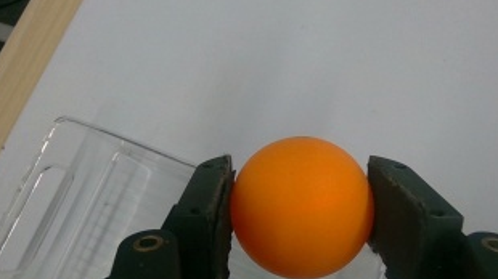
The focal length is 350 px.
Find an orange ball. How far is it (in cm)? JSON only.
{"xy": [302, 207], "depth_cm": 7.4}
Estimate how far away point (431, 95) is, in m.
0.286
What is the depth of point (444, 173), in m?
0.270
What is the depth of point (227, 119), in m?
0.314
